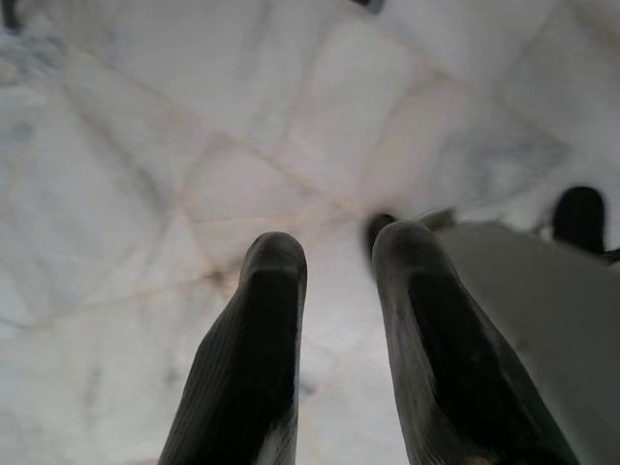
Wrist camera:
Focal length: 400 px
**Estimate the camera's range to the point at x=154, y=271.**
As far as I can tell, the point at x=154, y=271 is 703 mm from the camera.

**Estimate the camera's range to the point at x=481, y=202.**
As far as I can tell, the point at x=481, y=202 is 618 mm from the camera.

**Estimate the camera's range to the point at x=341, y=270.**
As far as I can tell, the point at x=341, y=270 is 657 mm from the camera.

**Estimate the camera's range to the point at x=395, y=82.**
As far as I can tell, the point at x=395, y=82 is 612 mm from the camera.

**Estimate the camera's range to the point at x=249, y=138.**
As far as I can tell, the point at x=249, y=138 is 652 mm from the camera.

